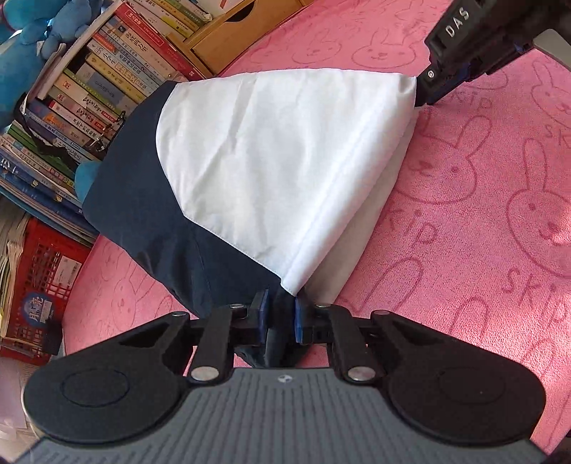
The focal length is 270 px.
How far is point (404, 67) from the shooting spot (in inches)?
8.32

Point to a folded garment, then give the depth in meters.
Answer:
(272, 149), 0.176 meters

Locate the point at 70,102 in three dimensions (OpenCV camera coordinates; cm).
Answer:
(-34.2, -20.7, 28.7)

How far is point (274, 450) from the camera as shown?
35 mm

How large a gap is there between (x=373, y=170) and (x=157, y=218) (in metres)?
0.15

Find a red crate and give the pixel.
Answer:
[39,278]

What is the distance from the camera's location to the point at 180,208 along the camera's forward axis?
0.572 feet

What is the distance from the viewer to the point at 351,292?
0.15 metres

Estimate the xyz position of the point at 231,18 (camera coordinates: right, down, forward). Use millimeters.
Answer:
(-90, -366, 344)

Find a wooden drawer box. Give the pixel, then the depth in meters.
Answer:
(242, 31), 0.367 meters

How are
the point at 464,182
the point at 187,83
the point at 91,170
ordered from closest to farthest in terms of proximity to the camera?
the point at 464,182 → the point at 187,83 → the point at 91,170

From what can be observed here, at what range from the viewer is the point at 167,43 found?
31.3 centimetres

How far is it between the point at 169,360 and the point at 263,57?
1.397 feet

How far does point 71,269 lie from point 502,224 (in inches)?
22.32

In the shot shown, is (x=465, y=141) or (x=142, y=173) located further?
(x=142, y=173)

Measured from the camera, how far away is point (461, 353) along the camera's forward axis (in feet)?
0.19

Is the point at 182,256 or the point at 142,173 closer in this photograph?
the point at 182,256

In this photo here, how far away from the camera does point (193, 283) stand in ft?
0.53

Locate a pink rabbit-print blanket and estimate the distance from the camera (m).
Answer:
(463, 215), 0.138 m

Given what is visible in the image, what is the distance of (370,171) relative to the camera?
0.14m

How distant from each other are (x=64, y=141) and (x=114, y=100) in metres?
0.11
